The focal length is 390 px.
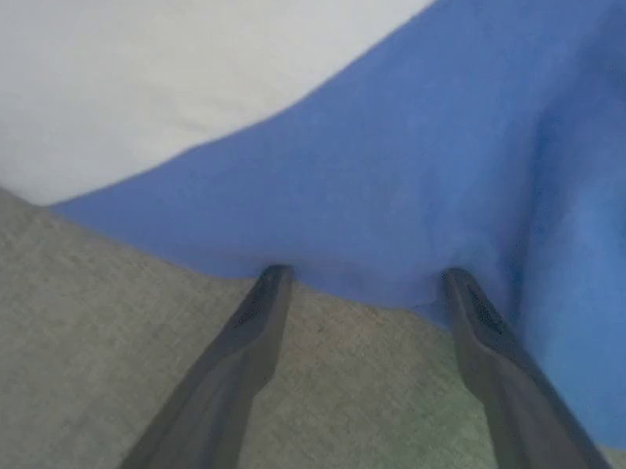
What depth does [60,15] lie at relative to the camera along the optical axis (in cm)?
9.5

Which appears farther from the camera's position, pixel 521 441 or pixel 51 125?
pixel 51 125

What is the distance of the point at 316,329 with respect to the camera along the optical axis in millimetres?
97

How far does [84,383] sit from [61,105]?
6.5 cm

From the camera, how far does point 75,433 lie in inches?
3.60

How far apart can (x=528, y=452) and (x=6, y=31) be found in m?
0.14

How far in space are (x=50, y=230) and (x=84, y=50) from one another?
43mm

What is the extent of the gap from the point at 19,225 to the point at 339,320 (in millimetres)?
78

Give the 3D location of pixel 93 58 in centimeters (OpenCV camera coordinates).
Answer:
(-5.1, -4.1, 9.6)

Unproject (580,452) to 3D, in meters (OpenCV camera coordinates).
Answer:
(0.042, 0.034, 0.056)

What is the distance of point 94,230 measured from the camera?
0.10m

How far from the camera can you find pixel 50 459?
9.2 cm

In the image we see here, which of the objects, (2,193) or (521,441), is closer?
(521,441)

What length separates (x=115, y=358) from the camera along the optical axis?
3.63 inches

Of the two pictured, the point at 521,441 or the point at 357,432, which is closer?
the point at 521,441

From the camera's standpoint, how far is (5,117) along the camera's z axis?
96mm

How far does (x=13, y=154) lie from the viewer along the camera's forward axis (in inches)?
3.82

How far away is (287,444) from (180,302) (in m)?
0.04

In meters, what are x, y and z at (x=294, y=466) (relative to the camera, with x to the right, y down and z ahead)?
(-0.004, 0.054, 0.090)

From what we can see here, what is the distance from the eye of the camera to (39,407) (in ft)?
0.30
